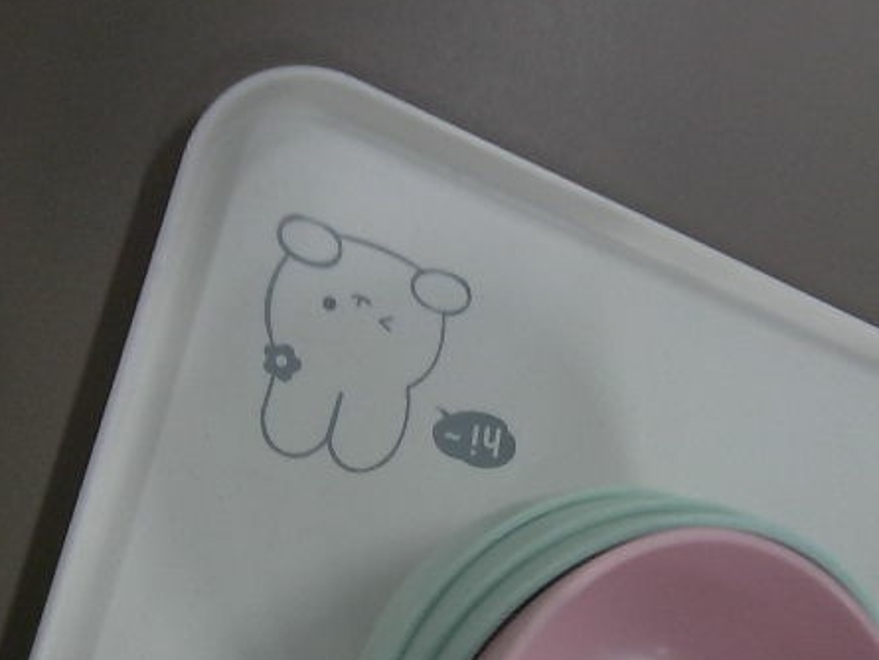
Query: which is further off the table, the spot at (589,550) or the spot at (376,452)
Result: spot at (589,550)
